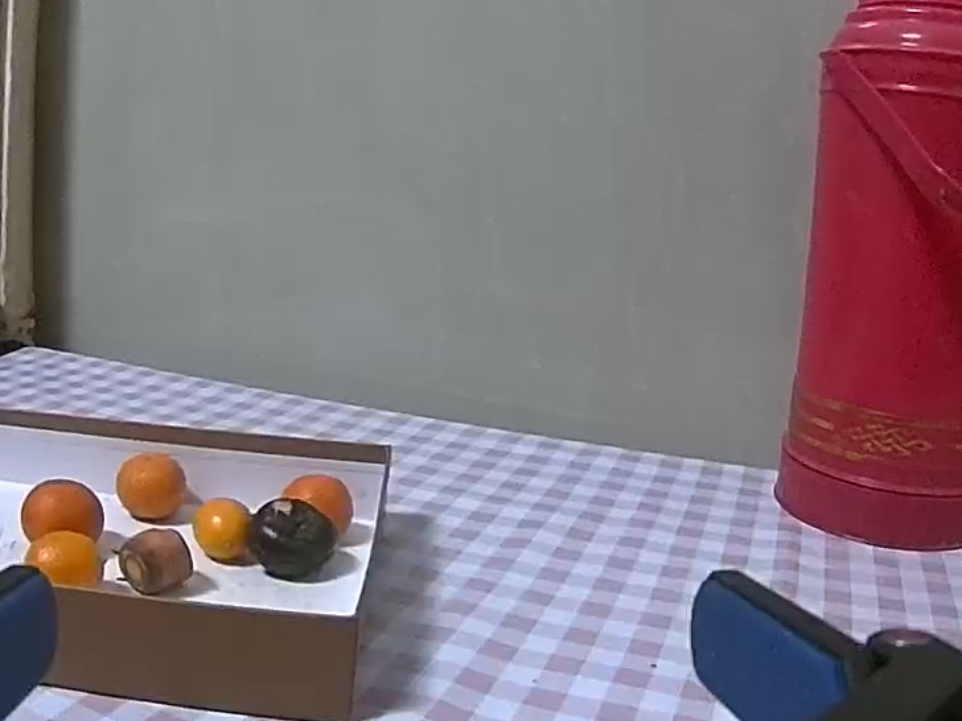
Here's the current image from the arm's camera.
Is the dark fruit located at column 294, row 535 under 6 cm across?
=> Yes.
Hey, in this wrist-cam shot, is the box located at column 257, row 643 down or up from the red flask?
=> Down.
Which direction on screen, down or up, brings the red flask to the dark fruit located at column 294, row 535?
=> Down.
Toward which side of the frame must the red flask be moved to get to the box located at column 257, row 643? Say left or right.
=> Left.
